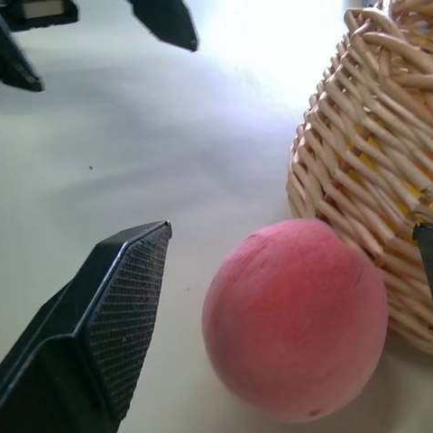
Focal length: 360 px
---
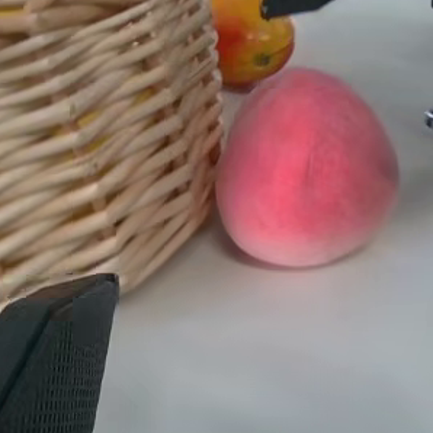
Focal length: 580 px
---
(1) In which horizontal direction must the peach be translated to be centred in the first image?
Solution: left
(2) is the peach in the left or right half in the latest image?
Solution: right
